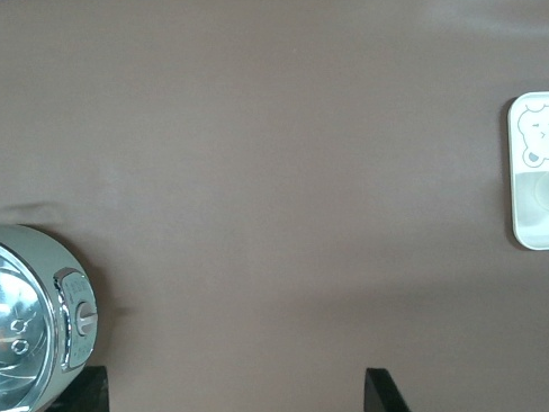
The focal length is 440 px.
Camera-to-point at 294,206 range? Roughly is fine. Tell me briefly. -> 615 millimetres, roughly.
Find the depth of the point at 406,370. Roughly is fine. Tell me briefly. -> Estimated at 612 millimetres.
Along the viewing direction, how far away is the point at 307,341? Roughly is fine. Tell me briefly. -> Roughly 608 millimetres from the viewpoint.
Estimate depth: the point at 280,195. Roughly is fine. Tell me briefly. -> 615 millimetres, roughly.
